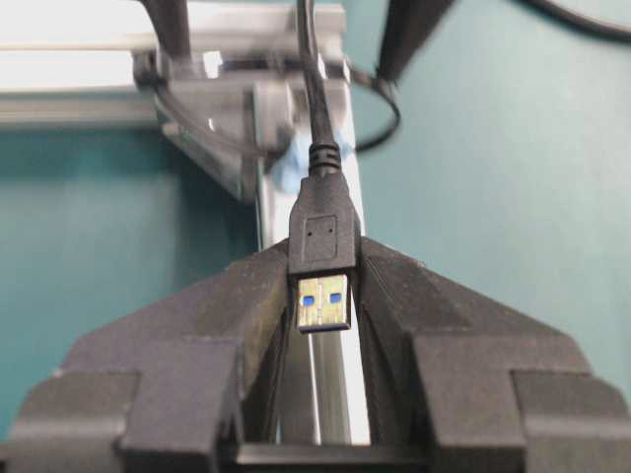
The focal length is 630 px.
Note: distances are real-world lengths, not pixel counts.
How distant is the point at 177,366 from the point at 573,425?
5.5cm

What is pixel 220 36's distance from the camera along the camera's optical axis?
189mm

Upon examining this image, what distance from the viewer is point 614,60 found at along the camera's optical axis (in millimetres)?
248

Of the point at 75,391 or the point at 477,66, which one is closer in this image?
the point at 75,391

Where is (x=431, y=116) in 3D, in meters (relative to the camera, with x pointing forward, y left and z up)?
(0.228, -0.046, 0.042)

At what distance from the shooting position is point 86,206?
200mm

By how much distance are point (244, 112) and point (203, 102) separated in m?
0.012

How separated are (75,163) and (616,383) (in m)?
0.172

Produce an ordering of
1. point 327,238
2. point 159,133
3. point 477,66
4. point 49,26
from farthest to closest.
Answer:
point 477,66 → point 159,133 → point 49,26 → point 327,238

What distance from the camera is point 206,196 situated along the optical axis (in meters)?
0.207

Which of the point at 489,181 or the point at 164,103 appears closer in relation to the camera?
the point at 164,103

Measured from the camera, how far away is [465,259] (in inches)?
8.40

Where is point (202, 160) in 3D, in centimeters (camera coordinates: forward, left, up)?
(19.8, 3.2, 2.3)

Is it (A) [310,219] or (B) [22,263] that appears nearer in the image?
(A) [310,219]

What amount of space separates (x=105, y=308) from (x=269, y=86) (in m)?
0.096

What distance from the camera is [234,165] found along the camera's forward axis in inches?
7.30

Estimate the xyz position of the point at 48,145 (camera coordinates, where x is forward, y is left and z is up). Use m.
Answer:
(0.205, 0.084, 0.029)

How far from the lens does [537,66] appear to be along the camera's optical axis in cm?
24.2

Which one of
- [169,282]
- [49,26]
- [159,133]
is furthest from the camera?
[159,133]

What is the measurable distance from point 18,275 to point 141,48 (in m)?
0.079

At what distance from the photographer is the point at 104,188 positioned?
20.3 centimetres

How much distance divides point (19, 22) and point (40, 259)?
71 millimetres

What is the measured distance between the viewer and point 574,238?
222 mm
